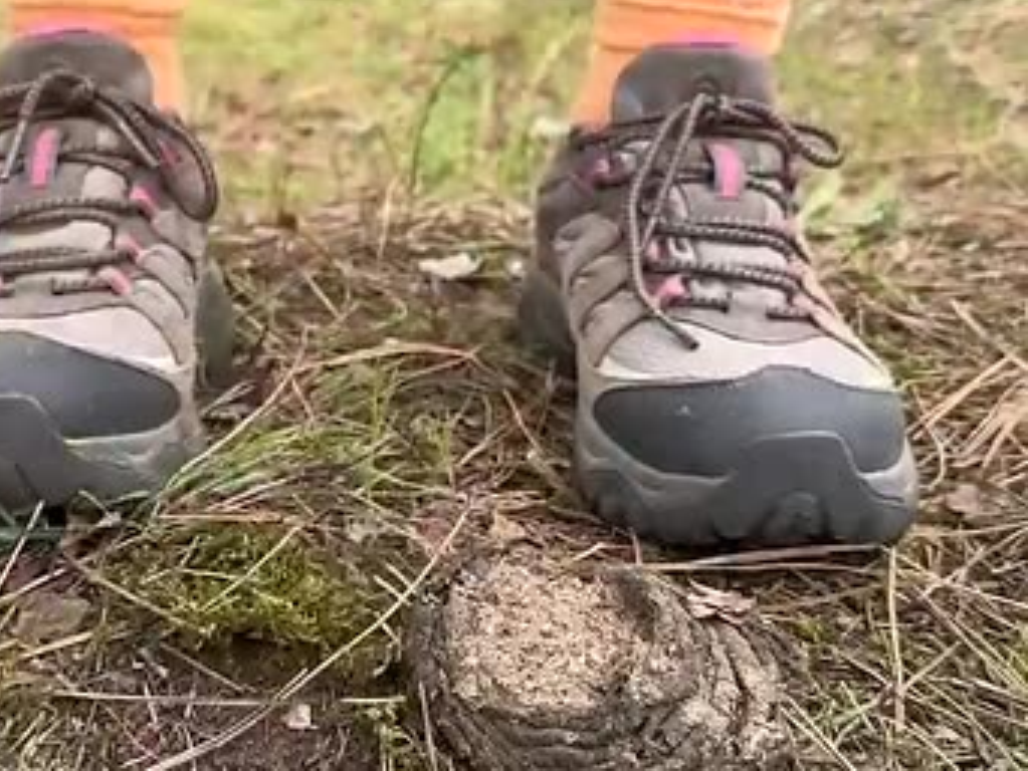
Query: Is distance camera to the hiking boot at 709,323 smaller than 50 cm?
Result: no
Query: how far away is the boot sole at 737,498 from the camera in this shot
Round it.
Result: Depth: 100 cm.
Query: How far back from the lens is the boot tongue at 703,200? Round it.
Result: 108 cm or so.
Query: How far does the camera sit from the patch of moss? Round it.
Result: Looks like 99 cm.
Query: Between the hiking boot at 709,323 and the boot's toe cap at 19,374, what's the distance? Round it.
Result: The distance is about 23 cm.
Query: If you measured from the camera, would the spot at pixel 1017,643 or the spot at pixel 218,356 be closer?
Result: The spot at pixel 1017,643, it seems.
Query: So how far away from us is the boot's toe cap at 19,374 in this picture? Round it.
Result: The depth is 101 cm.
